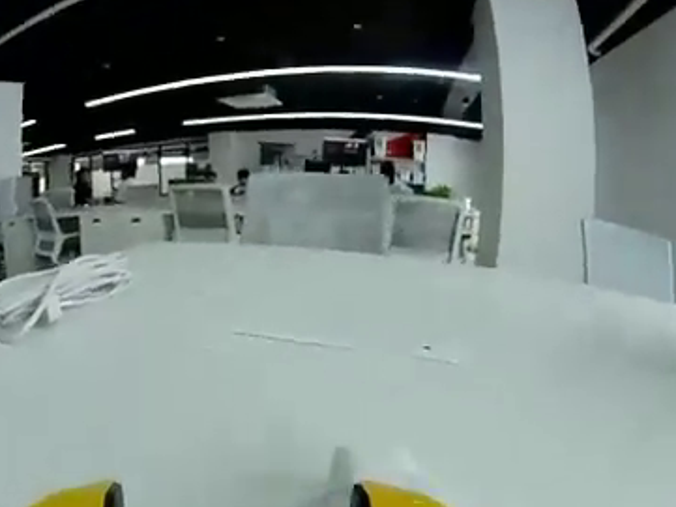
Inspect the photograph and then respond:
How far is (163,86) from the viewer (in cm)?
434.2

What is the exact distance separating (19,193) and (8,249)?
0.64m

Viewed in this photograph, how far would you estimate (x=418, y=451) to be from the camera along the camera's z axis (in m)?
0.22

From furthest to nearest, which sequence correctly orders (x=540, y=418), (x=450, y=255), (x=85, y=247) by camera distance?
(x=85, y=247) → (x=450, y=255) → (x=540, y=418)

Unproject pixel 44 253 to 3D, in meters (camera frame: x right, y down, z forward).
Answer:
(-2.407, -0.088, 2.645)

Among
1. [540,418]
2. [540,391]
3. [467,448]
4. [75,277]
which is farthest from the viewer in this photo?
[75,277]

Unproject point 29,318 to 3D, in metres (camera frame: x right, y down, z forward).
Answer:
(-0.322, 0.060, 0.321)

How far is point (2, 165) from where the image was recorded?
11.179 feet

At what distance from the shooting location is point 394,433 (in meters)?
0.24

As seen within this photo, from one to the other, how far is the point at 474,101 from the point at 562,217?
3.66 m

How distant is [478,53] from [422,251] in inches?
72.11

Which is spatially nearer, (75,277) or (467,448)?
(467,448)

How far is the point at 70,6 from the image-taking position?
2457 mm

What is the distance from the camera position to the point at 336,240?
3.933 feet

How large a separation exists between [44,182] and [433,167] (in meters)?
5.38

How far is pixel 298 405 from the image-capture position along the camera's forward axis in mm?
264

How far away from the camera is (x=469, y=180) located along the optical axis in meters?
5.51

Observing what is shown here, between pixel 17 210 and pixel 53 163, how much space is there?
1.65m

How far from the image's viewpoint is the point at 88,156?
14.520 ft

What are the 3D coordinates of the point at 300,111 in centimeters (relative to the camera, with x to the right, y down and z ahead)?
(-42.0, -194.0, 514.8)

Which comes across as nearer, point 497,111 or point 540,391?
point 540,391

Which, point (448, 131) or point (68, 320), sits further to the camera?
point (448, 131)

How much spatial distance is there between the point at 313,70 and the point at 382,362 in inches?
193.95
